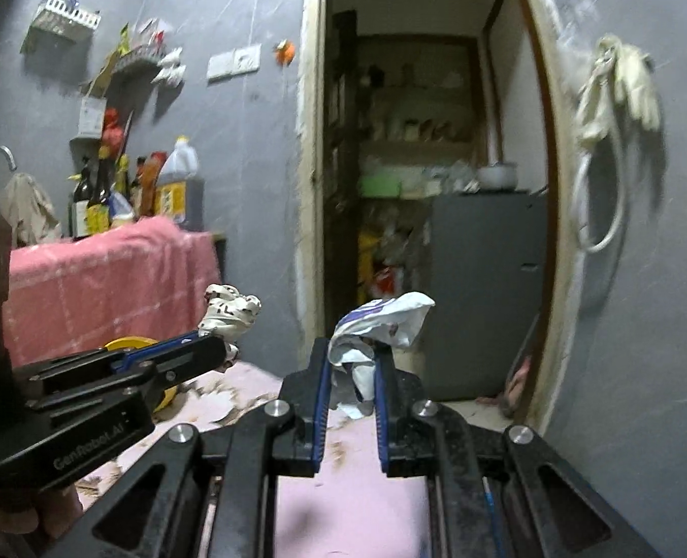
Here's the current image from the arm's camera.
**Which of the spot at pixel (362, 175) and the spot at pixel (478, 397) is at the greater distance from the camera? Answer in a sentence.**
Given the spot at pixel (362, 175) and the spot at pixel (478, 397), the farther one from the lens is the spot at pixel (362, 175).

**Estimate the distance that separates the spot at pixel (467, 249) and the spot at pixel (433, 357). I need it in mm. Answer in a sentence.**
The straight-line distance between the spot at pixel (467, 249) and the spot at pixel (433, 357) is 441 mm.

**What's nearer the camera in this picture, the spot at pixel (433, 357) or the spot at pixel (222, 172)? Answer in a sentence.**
In the depth comparison of the spot at pixel (433, 357) and the spot at pixel (222, 172), the closer one is the spot at pixel (222, 172).

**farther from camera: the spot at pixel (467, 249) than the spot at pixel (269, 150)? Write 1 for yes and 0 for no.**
1

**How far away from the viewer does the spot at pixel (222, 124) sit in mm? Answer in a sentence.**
In camera coordinates, the spot at pixel (222, 124) has a depth of 747 mm.

